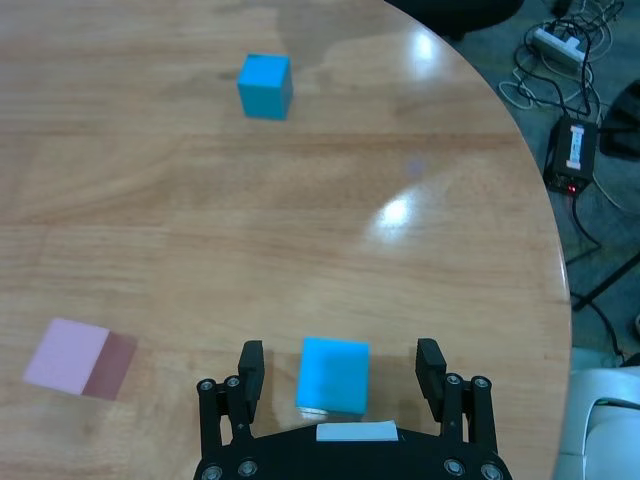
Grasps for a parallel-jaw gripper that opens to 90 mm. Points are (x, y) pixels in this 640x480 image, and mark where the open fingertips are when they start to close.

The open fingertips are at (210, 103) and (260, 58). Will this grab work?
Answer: No

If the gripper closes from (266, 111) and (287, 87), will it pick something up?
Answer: No

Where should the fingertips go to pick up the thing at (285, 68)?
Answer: [[233, 93], [304, 100]]

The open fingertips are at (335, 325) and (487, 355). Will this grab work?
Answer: No

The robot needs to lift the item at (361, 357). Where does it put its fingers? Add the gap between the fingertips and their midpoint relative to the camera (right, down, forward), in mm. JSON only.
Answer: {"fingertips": [[280, 376], [386, 389]], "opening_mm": 52, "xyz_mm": [8, 68, 191]}

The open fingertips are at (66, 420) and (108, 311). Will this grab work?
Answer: Yes

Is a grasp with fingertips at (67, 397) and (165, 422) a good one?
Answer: No

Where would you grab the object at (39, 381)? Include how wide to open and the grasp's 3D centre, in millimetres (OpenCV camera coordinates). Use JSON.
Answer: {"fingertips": [[52, 421], [136, 315]], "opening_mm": 61, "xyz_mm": [-112, 62, 200]}

